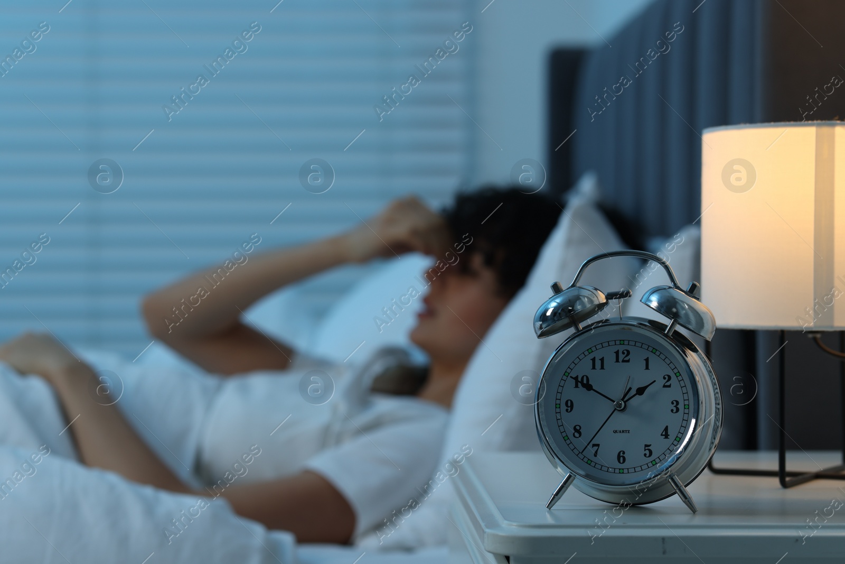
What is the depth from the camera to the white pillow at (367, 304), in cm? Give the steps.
Edge pixels: (312, 352), (422, 352)
Real span parallel to the image plane ≈ 14.1 cm
Span in the image = 422 - 312 = 110 px
Focal length ≈ 2060 px
Distance from the camera = focal length * real span / span in the image = 2060 * 14.1 / 110 = 264.1 cm
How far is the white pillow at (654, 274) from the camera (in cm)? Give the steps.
Edge pixels: (698, 225), (632, 316)
Real span parallel to the image plane ≈ 8.9 cm
Span in the image = sqrt((698 - 632)^2 + (316 - 225)^2) = 112 px
Distance from the camera = focal length * real span / span in the image = 2060 * 8.9 / 112 = 163.7 cm
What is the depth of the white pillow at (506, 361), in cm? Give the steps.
Edge pixels: (593, 173), (365, 549)
Real span parallel to the image plane ≈ 36.6 cm
Span in the image = sqrt((593 - 365)^2 + (549 - 173)^2) = 440 px
Distance from the camera = focal length * real span / span in the image = 2060 * 36.6 / 440 = 171.4 cm
